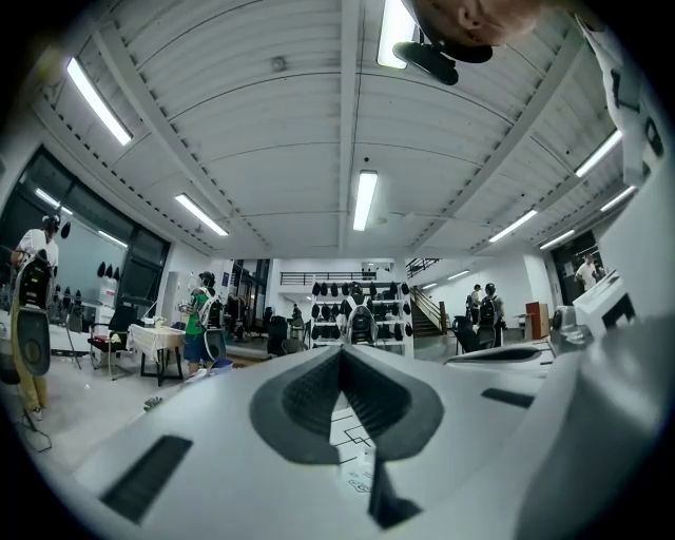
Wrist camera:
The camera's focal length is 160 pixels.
1. Going by depth from the camera, is the surface at (410, 171) the nearer one relative to the surface at (291, 228)? Reply YES or NO.
YES
2. distance from camera to the surface at (294, 160)?
1.67 m
3. Which is the far one, the surface at (441, 171) or the surface at (294, 216)?
The surface at (294, 216)
4. Can you tell how far the surface at (385, 291) is from the camera?
3.27 m
5. From where this photo was taken, how far away is the surface at (212, 250)?
3.70 m
6. Estimate the real-world distance between the surface at (294, 160) and the surface at (441, 171).
1.92 m
